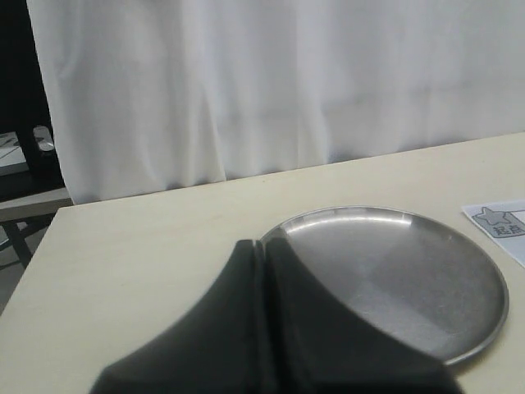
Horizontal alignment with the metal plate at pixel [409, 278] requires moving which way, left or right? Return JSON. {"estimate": "right"}
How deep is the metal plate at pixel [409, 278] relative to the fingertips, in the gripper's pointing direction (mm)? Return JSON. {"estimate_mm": 252}
